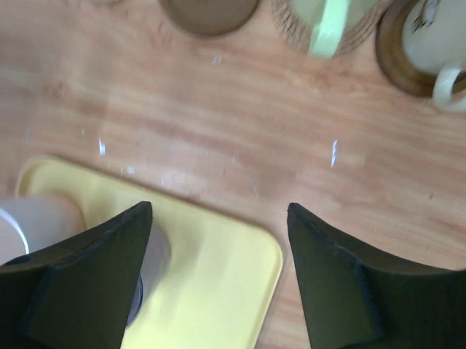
Query: How far ahead of the fingertips, along the approach axis, is the white cup near x=434, y=29?
Result: 0.147 meters
Query: does the gripper need to shift left to line up with the white cup near x=434, y=29
Result: Nope
